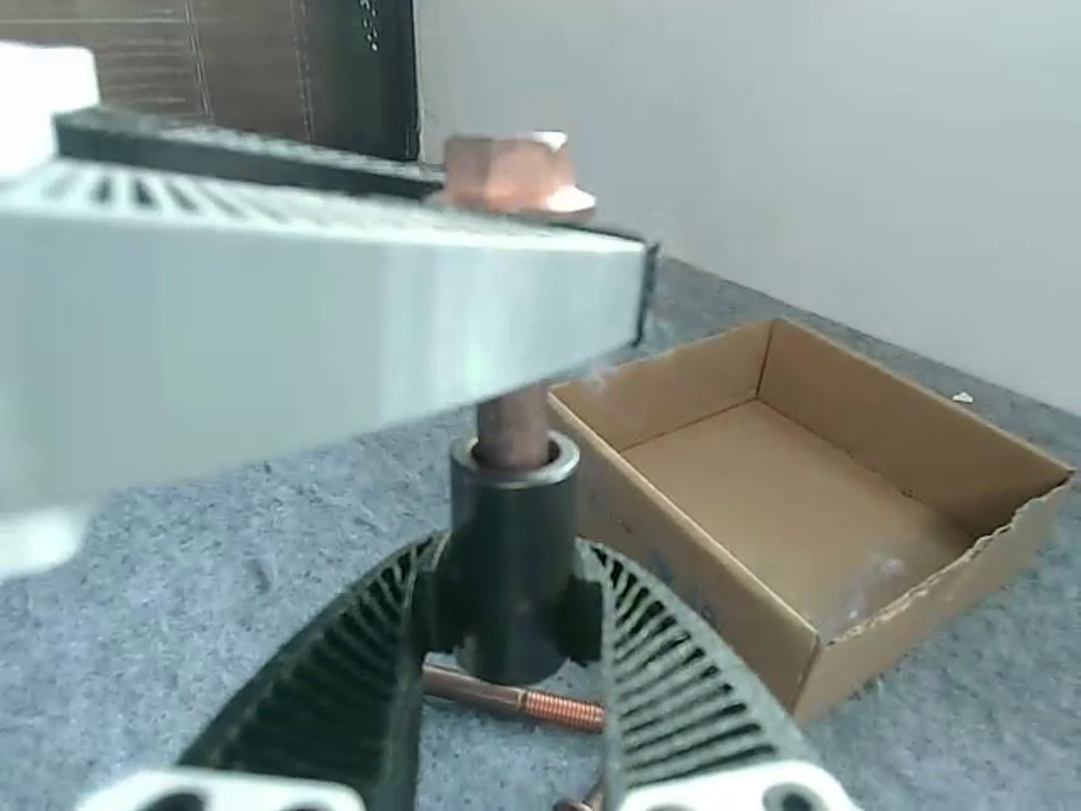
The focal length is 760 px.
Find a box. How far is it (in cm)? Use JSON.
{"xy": [820, 502], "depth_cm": 34.3}
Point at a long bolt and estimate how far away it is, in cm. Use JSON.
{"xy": [445, 683], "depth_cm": 24.8}
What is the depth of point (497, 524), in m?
0.104
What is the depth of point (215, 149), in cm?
10.1
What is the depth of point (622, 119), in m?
0.567
